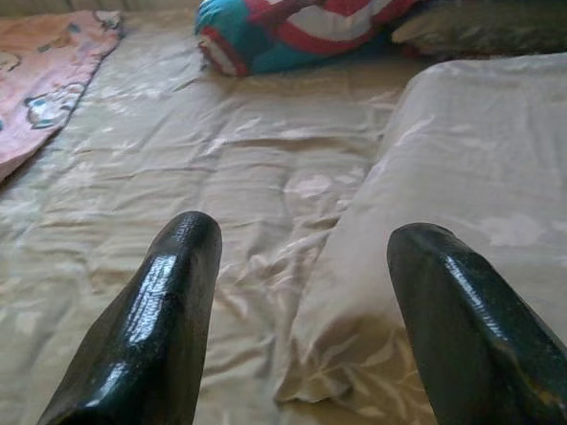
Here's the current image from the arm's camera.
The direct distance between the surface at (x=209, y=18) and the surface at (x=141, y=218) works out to 503mm.
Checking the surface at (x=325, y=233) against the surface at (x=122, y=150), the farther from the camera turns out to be the surface at (x=122, y=150).
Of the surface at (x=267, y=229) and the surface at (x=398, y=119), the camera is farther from the surface at (x=398, y=119).
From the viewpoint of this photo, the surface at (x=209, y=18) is 837mm away.
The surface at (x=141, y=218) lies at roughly 595mm from the camera.
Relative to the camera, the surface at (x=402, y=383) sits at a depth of 334mm.
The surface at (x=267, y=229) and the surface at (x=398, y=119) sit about 293mm from each other.
